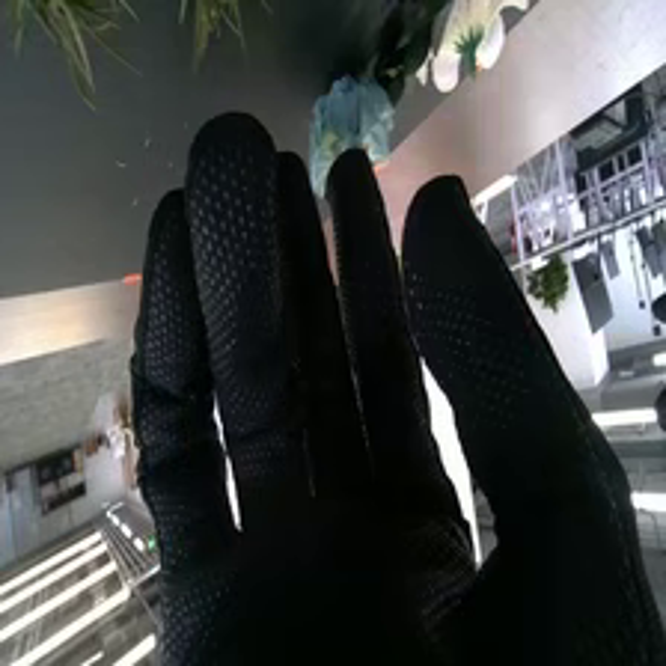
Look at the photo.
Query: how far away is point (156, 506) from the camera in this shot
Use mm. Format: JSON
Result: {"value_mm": 90}
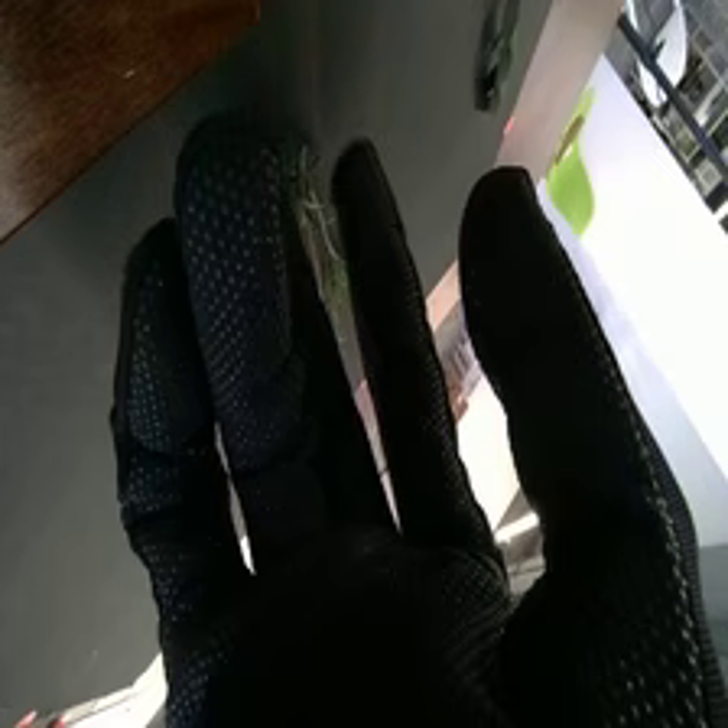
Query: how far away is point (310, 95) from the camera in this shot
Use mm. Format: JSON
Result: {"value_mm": 158}
